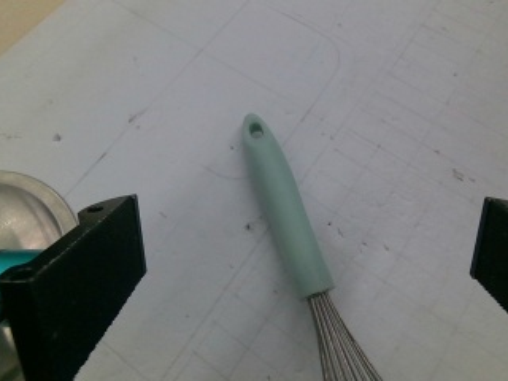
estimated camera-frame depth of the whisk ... 19.5 cm
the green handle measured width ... 2.3 cm
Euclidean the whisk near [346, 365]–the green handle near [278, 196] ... 10.5 cm
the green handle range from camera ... 20.8 cm
